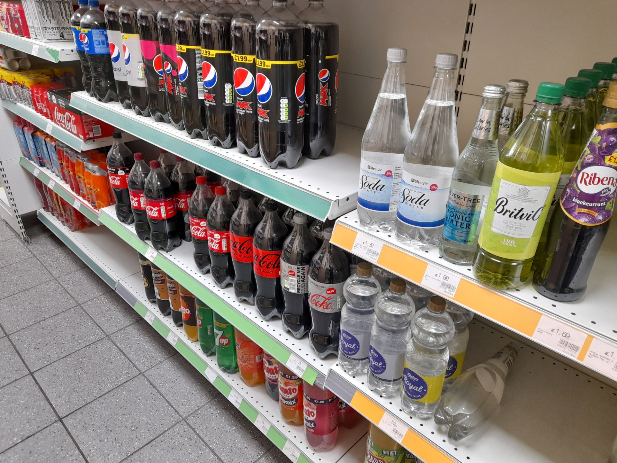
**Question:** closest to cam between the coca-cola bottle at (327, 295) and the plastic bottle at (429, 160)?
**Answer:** plastic bottle

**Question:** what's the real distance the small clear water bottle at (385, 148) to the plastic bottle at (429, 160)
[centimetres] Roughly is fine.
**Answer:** 10

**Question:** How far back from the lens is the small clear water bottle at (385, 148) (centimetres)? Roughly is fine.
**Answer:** 87

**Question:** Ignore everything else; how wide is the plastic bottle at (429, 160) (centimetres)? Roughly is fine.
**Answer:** 7

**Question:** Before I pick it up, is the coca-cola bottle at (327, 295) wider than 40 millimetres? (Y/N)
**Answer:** Y

